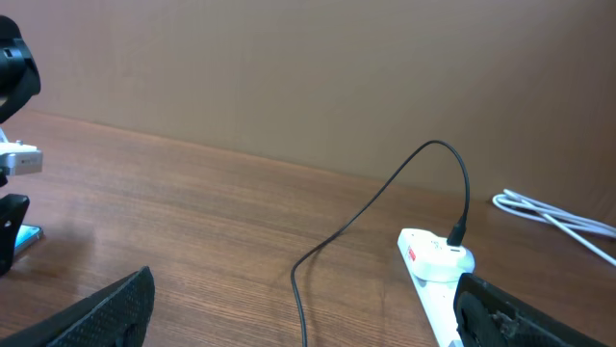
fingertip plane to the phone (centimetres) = 21.1
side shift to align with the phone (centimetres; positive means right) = -30.6
